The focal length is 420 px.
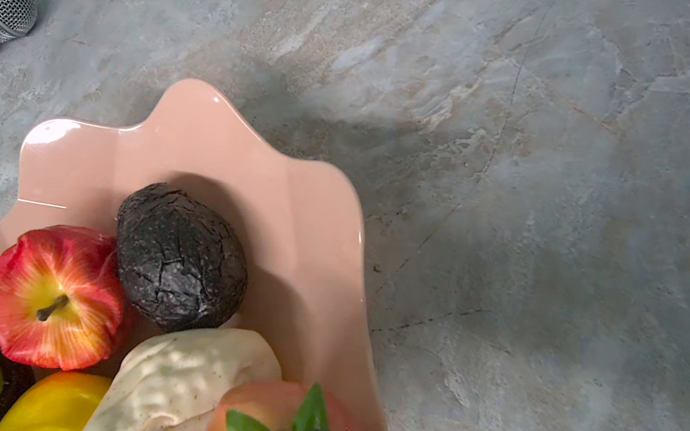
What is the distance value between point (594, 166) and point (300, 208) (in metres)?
0.146

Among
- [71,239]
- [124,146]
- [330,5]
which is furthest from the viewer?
[330,5]

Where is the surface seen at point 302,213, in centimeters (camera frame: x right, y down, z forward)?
(-2.1, -0.1, 19.7)

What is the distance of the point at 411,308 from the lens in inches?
8.58

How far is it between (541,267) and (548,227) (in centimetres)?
2.0

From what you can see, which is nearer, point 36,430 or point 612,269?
point 36,430

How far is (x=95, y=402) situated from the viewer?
173 millimetres

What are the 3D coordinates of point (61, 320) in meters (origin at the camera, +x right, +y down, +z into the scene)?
(-0.126, 0.044, 0.176)

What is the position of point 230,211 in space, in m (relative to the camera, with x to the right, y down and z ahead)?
(-0.061, -0.002, 0.219)

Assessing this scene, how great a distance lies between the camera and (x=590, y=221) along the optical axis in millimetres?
216

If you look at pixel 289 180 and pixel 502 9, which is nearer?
pixel 289 180

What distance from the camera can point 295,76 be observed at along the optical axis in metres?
0.279

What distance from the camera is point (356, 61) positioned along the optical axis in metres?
0.273

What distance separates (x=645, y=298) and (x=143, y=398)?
0.212 metres

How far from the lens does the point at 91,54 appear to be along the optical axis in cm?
33.1

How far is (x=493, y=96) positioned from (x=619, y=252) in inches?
3.80

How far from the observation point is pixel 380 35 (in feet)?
0.904

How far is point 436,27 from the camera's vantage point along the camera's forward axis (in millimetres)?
269

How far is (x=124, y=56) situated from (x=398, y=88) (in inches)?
8.76

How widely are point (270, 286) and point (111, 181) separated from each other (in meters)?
0.111

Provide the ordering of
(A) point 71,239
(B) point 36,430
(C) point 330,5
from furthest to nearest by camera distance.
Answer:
(C) point 330,5 > (A) point 71,239 > (B) point 36,430

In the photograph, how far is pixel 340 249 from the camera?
178 millimetres

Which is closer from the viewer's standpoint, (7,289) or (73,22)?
(7,289)
